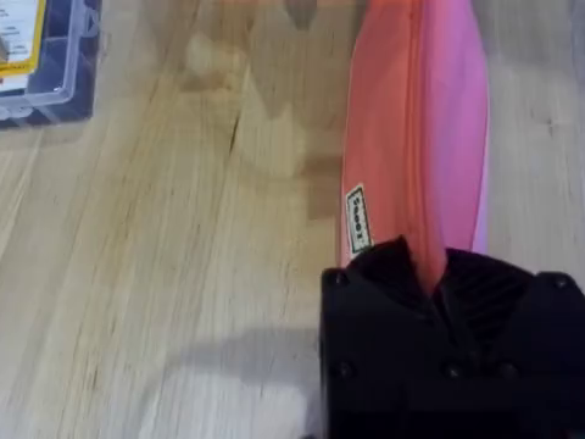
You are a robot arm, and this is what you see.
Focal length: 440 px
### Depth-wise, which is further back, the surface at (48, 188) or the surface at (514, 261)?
surface at (48, 188)

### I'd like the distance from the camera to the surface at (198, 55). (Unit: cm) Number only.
33.7

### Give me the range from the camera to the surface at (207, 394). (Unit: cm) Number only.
25.4

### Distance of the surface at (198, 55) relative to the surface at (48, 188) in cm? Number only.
14.2

